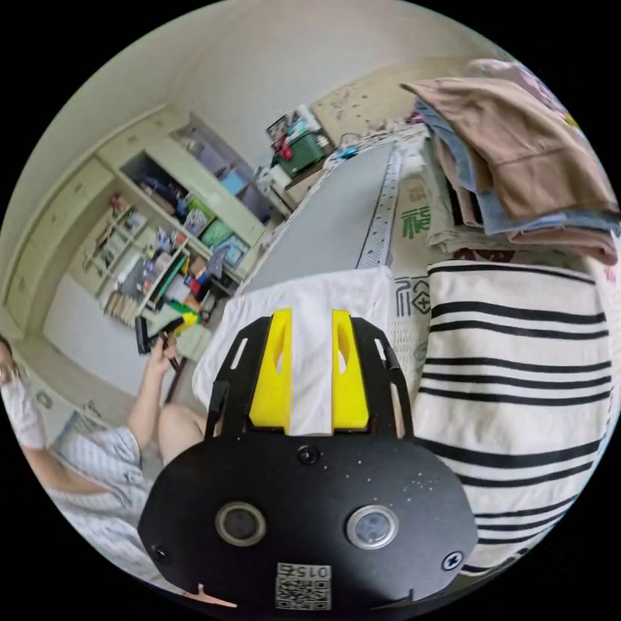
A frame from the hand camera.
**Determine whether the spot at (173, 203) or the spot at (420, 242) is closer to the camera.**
Weighing the spot at (173, 203) against the spot at (420, 242) for camera distance, the nearer is the spot at (420, 242).

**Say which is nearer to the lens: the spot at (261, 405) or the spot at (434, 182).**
In this photo, of the spot at (261, 405) and the spot at (434, 182), the one closer to the camera is the spot at (261, 405).

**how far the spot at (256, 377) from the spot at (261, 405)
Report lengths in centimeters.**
A straight line from the spot at (256, 377) to the spot at (261, 405) would be 1.4 centimeters long.

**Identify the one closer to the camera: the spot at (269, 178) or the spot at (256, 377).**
Of the spot at (269, 178) and the spot at (256, 377), the lower depth value goes to the spot at (256, 377).

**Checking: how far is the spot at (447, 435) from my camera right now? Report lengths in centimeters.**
The spot at (447, 435) appears at a camera distance of 13.0 centimeters.

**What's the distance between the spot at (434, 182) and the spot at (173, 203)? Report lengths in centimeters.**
The distance of the spot at (434, 182) from the spot at (173, 203) is about 272.0 centimeters.

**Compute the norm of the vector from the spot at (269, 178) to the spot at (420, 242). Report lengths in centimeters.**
The real-world distance between the spot at (269, 178) and the spot at (420, 242) is approximately 215.9 centimeters.

